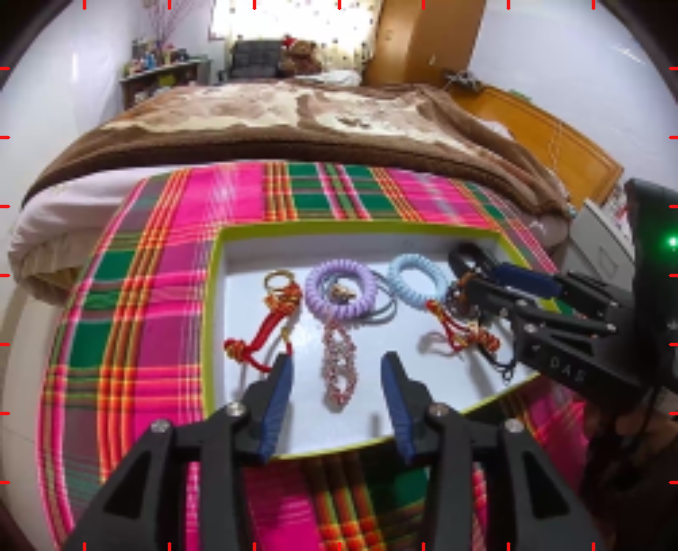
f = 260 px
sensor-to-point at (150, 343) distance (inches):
5
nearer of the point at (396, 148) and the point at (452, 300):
point at (452, 300)
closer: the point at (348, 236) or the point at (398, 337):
point at (398, 337)
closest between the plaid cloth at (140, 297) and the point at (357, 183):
plaid cloth at (140, 297)
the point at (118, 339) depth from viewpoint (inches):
5
